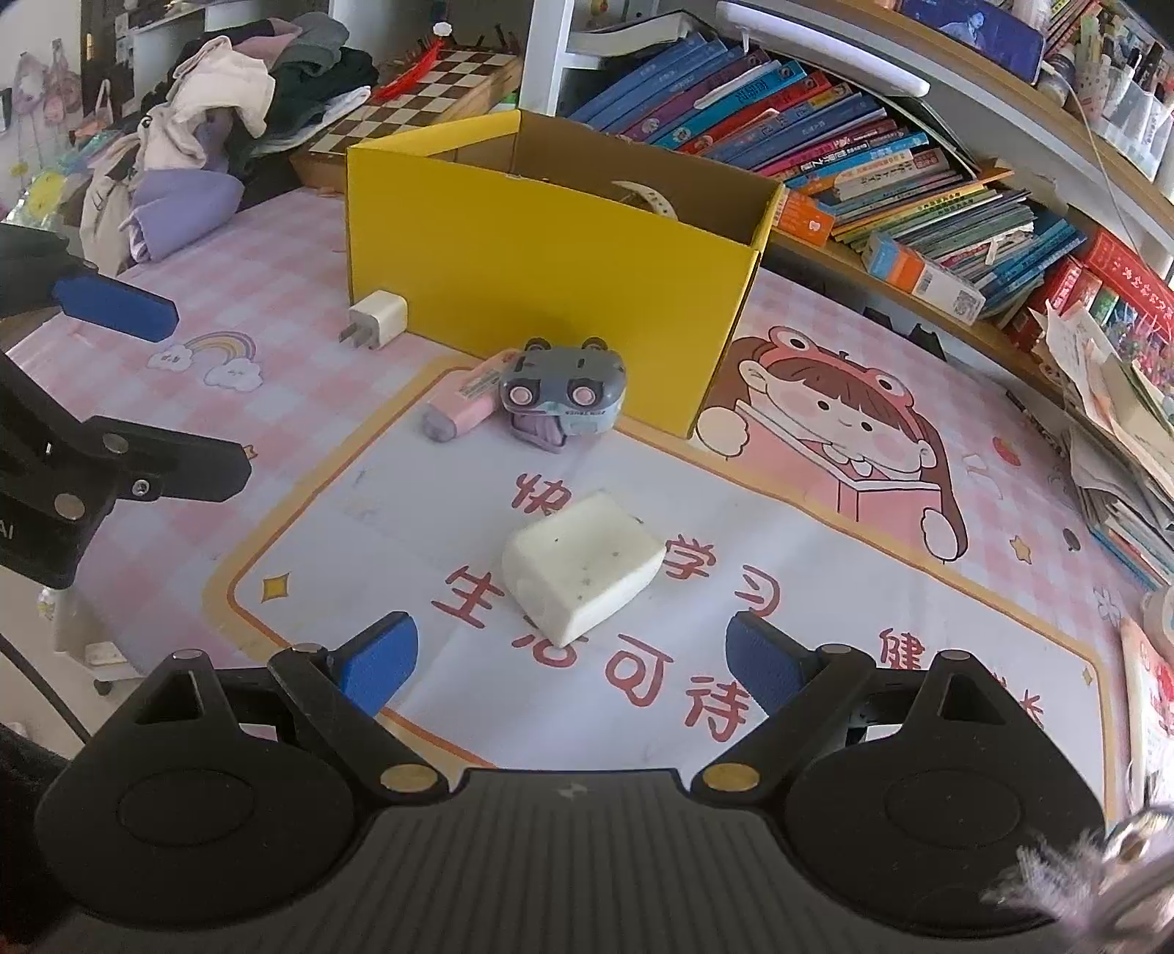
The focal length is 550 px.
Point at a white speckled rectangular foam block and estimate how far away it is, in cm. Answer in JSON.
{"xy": [580, 577], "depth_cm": 20.0}
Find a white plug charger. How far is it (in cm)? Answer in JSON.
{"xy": [378, 323], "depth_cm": 30.4}
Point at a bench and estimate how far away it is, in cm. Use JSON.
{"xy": [309, 558], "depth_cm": 21.7}
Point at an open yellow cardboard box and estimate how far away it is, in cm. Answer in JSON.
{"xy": [551, 250], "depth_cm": 25.8}
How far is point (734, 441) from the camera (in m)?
0.314
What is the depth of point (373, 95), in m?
0.511
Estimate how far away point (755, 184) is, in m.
0.368
